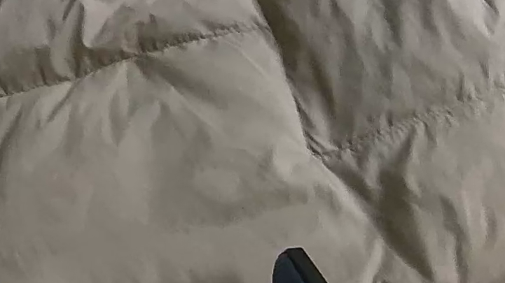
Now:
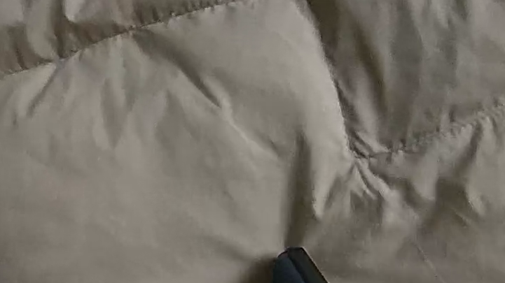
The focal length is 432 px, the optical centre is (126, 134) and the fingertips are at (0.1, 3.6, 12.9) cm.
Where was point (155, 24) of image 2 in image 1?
[153, 52]
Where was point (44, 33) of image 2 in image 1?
[64, 57]
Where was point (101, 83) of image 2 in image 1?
[110, 96]
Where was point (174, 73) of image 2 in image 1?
[167, 89]
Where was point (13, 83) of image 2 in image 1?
[36, 95]
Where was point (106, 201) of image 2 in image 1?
[110, 187]
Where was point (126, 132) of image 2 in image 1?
[127, 133]
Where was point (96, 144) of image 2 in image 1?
[103, 143]
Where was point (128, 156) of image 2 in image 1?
[128, 151]
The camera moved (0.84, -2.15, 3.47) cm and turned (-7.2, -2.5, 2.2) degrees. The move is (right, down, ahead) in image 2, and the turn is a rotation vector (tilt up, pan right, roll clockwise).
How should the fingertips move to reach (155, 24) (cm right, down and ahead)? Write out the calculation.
Same point in image 1: (153, 52)
Lens distortion: small
Corrected for the turn = (153, 52) rotated by (7.2, 2.5, -2.2) degrees = (169, -8)
Disparity in y = -8 − 24 = -32 px
Pixels from centre = -8 − 134 = -142 px
Depth = (focal length × move down − pixels from centre × move ahead) ÷ disparity = (432 × (-2.15) − (-142) × 3.47) ÷ (-32) = (-928.8 − (-492.74)) ÷ (-32) = -436.06 ÷ (-32) = 13.6 cm
Right of the camera = (x − centre x) × depth ÷ focal length = (155 − 126) × 13.6 ÷ 432 = 0.9 cm
Down from the camera = (y − centre y) × depth ÷ focal length = (24 − 134) × 13.6 ÷ 432 = -3.5 cm
Offset = (right, down, depth) − fingertips = (0.9, -3.5, 13.6) − (0.1, 3.6, 12.9) = (0.8, -7.1, 0.7) cm
Would closing now pinch that exact spot? no
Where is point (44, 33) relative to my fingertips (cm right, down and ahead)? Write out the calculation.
Same point in image 1: (64, 57)
Lens distortion: small
Corrected for the turn = (64, 57) rotated by (7.2, 2.5, -2.2) degrees = (78, 2)
Disparity in x = 78 − 44 = 34 px
Pixels from centre = 78 − 126 = -48 px
Depth = (focal length × move right − pixels from centre × move ahead) ÷ disparity = (432 × 0.84 − (-48) × 3.47) ÷ 34 = (362.88 − (-166.56)) ÷ 34 = 529.44 ÷ 34 = 15.6 cm
Right of the camera ≈ -3.0 cm
Down from the camera ≈ -3.8 cm
Offset = (right, down, depth) − fingertips = (-3.0, -3.8, 15.6) − (0.1, 3.6, 12.9) = (-3.1, -7.4, 2.7) cm
Would closing now pinch that exact spot? no
